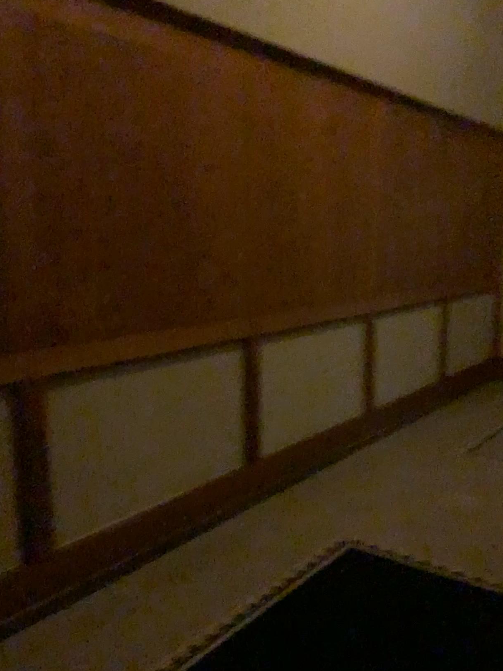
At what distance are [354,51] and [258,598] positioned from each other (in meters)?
2.87

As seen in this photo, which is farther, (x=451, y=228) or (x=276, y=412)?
(x=451, y=228)

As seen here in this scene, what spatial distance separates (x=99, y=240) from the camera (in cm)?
246

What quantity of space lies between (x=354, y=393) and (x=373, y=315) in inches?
19.6

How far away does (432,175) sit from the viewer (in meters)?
4.60

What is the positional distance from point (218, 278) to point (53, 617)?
1.51 m

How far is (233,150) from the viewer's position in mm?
2986

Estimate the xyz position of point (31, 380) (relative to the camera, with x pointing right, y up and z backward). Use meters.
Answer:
(-0.76, -0.16, -2.30)

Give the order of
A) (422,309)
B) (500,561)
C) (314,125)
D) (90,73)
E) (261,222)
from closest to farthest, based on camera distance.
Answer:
(90,73)
(500,561)
(261,222)
(314,125)
(422,309)

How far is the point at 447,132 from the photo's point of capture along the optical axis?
4.75m

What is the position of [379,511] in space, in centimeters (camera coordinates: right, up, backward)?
(62, -86, -322)

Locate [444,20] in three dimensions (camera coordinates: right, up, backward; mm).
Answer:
(1323, 2156, -4578)

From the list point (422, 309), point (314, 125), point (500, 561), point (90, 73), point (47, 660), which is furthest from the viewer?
point (422, 309)

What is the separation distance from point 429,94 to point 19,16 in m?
3.06

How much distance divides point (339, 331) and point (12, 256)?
212 cm

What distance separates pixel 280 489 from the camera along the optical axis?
11.5ft

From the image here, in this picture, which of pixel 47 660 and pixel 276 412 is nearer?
pixel 47 660

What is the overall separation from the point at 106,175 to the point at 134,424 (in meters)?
0.98

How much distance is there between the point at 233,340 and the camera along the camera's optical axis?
313cm

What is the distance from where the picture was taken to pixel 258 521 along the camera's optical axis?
3139mm

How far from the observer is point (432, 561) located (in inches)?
107

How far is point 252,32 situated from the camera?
3.03 m

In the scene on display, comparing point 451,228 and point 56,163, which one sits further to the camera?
point 451,228
